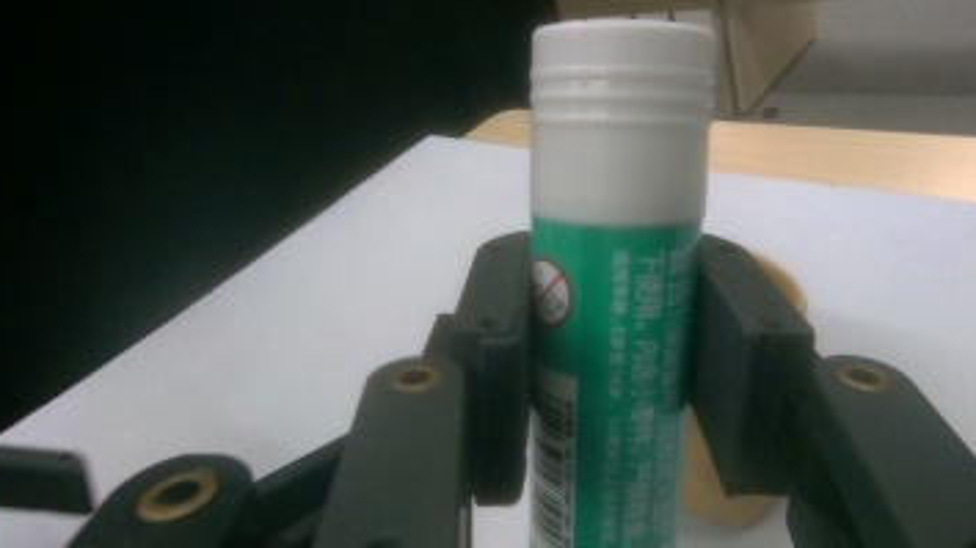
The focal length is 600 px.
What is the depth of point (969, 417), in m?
0.217
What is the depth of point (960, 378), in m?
0.230
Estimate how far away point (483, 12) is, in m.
1.140
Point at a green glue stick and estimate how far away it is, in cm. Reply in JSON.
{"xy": [621, 75], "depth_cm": 7.2}
